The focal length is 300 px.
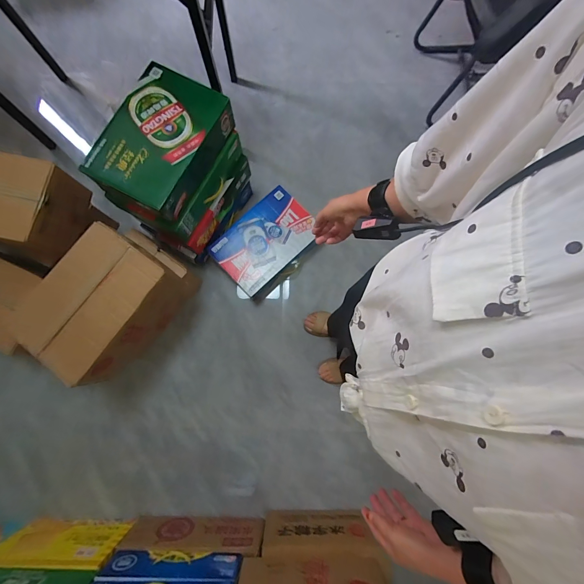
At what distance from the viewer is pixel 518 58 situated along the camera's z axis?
0.208 meters

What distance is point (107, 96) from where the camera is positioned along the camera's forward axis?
1.929m

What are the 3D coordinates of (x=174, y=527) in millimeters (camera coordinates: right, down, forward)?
(-427, 857, 1096)

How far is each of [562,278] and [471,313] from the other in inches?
1.80

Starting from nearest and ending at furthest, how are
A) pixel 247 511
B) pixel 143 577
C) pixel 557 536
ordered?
pixel 557 536, pixel 143 577, pixel 247 511

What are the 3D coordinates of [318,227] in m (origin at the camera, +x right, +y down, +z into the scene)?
(0.054, -0.133, 0.620)

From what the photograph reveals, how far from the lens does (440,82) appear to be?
1.539 m

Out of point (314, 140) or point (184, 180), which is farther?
point (314, 140)

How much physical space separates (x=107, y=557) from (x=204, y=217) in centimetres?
115.6

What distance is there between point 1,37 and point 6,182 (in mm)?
1173

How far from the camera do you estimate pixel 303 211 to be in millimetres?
1249

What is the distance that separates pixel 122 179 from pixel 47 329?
1.571 ft

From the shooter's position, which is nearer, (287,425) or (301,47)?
(287,425)

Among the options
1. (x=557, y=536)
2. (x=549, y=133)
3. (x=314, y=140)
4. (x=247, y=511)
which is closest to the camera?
(x=557, y=536)

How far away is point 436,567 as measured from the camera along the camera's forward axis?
0.385m

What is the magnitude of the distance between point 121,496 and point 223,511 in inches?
15.95

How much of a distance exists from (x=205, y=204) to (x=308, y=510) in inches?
46.97

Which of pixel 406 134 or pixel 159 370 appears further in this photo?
pixel 406 134

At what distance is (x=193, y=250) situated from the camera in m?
1.165

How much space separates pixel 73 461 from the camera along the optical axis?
1.189m

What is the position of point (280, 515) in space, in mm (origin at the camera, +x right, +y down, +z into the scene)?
(-42, 825, 1110)

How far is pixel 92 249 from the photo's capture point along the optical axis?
36.38 inches

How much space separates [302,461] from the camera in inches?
46.56
